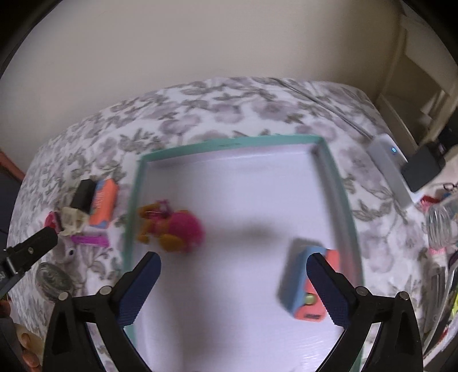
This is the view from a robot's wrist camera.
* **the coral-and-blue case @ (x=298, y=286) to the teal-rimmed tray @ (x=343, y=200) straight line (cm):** 9.8
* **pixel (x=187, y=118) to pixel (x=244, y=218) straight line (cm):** 19.7
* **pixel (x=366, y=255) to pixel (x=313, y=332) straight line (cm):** 10.4
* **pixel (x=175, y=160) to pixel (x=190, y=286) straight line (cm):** 15.3
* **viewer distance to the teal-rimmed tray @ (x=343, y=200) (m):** 0.157
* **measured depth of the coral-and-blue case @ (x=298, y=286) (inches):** 5.3
